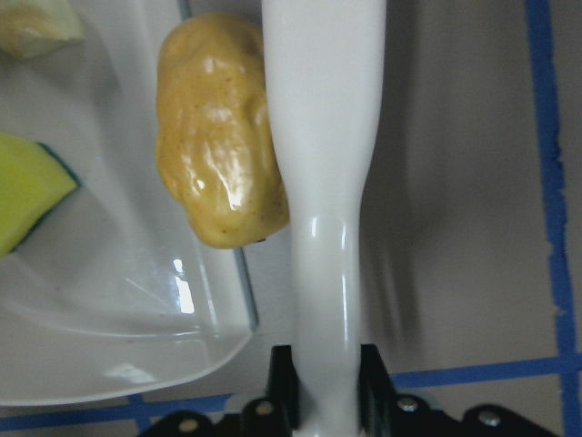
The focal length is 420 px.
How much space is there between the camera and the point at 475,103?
192 millimetres

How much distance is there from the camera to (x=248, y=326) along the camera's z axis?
0.747 ft

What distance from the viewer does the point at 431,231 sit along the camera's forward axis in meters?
0.209

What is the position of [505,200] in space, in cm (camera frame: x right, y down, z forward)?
(10.0, -0.7, 20.1)

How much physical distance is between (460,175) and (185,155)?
0.127 meters

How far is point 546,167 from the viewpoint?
195mm

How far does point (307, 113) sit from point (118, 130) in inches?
4.85

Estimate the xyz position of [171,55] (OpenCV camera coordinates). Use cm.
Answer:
(-4.9, -6.2, 16.3)

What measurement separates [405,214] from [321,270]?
90 mm

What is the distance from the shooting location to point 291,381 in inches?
5.18

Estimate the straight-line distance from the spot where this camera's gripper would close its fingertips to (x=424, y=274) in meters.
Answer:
0.083

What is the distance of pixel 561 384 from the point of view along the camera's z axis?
8.67 inches

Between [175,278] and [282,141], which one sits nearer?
[282,141]

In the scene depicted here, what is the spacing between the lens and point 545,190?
198mm

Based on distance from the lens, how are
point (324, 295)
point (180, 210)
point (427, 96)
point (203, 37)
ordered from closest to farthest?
point (324, 295), point (203, 37), point (427, 96), point (180, 210)

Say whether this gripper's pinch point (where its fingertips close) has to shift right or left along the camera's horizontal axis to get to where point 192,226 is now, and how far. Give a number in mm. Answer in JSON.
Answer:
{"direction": "left", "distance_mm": 53}

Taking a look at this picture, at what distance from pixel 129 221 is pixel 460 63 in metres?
0.180

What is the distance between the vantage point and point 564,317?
21.1 centimetres

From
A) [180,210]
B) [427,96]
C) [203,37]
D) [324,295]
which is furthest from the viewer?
[180,210]

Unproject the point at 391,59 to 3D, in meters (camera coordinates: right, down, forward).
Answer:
(0.043, -0.071, 0.191)

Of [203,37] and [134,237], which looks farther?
[134,237]

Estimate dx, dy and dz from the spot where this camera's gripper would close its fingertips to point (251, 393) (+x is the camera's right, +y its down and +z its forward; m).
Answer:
(-0.036, 0.041, 0.079)

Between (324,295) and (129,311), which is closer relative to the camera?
(324,295)

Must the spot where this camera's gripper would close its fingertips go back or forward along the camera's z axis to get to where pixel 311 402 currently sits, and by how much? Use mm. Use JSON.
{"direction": "back", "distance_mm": 27}

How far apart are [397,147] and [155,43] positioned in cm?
12.4

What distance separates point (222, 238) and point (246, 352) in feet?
0.317

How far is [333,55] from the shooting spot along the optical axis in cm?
12.6
